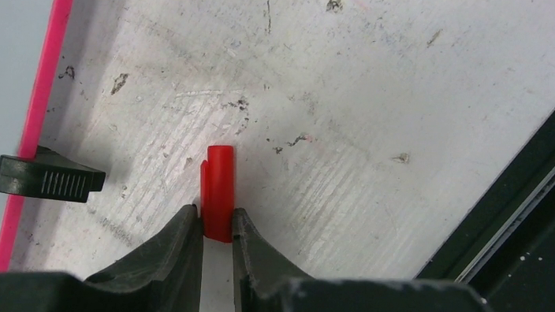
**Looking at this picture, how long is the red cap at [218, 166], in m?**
0.038

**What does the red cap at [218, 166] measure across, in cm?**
1.3

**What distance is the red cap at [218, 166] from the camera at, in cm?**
13.5

